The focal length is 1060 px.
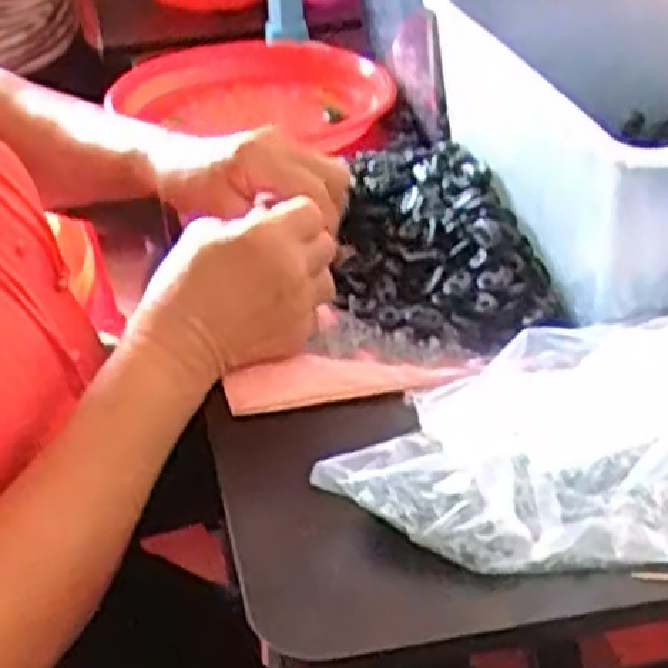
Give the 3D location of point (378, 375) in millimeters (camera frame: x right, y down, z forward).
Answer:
(24, 23, 592)

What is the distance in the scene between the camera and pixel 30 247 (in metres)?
0.654

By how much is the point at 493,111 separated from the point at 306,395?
0.270 metres

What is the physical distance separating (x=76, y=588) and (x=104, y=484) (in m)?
0.055

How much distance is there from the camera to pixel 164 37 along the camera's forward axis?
115.3cm

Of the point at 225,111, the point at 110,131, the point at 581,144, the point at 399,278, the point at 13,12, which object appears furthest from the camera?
the point at 13,12

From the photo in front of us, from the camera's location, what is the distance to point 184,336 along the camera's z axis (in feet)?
1.806

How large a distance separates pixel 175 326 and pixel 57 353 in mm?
100

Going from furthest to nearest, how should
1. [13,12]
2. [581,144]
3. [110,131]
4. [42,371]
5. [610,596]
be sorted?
[13,12], [110,131], [581,144], [42,371], [610,596]

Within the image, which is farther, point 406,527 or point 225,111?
point 225,111

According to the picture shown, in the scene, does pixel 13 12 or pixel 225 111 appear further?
pixel 13 12

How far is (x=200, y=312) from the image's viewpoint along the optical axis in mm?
551

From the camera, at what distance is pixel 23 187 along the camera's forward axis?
690 mm

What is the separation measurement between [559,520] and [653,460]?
0.047 metres

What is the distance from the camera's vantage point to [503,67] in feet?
2.358

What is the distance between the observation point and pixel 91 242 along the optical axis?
185.6 cm

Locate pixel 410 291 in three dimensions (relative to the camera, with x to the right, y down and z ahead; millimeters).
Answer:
(46, -25, 638)

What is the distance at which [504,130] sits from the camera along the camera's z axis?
28.98 inches

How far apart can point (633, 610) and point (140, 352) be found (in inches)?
10.47

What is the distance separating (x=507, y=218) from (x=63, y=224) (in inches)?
47.66

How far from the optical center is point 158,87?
100.5 cm

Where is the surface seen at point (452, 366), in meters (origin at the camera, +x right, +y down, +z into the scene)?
(0.067, 0.019, 0.606)

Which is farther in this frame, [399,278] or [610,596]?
[399,278]
